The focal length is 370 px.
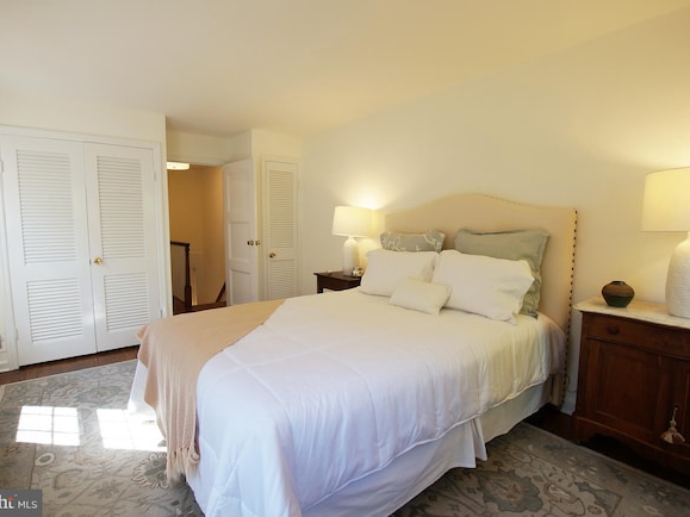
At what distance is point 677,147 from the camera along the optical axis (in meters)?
2.03

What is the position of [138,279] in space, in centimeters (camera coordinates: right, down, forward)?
(-212, 21, 373)

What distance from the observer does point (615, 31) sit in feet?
7.13

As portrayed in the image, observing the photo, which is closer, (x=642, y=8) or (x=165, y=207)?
(x=642, y=8)

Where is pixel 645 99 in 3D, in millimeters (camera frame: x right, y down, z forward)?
(1710, -907, 2116)

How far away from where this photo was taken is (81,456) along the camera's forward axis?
198 cm

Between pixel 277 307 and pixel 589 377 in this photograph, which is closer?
pixel 589 377

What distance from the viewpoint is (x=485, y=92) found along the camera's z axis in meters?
2.81

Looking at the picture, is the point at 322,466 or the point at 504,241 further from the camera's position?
the point at 504,241

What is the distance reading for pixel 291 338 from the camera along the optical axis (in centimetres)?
181

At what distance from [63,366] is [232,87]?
287cm

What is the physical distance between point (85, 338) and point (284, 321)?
256 cm

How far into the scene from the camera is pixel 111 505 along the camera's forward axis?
5.40ft

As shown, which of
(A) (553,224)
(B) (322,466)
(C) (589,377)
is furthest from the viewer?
(A) (553,224)

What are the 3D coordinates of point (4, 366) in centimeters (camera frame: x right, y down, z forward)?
(-295, 93, 313)

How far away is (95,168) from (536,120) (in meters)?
3.77

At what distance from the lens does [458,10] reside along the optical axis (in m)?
1.90

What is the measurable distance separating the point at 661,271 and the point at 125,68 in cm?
366

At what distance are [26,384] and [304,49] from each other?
327cm

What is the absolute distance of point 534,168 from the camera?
8.47 ft

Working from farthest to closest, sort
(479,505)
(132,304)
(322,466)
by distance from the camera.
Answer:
(132,304), (479,505), (322,466)

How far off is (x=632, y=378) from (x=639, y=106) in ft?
5.00

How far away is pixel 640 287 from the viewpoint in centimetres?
218
